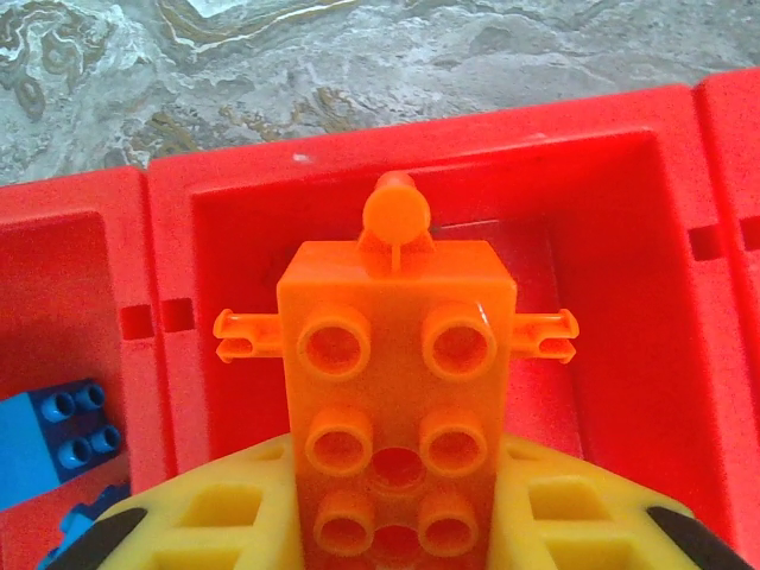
Prompt: Before grasping, in my camera's picture, do I need to go up or down to point straight at the orange six-stud lego @ <398, 356>? Tell me briefly.
Response: The gripper should go up.

Prompt: How far away does the orange six-stud lego @ <398, 356> sit from the point where this was shot? Roughly is fine. Tell me briefly.
Response: I'd estimate 7 centimeters.

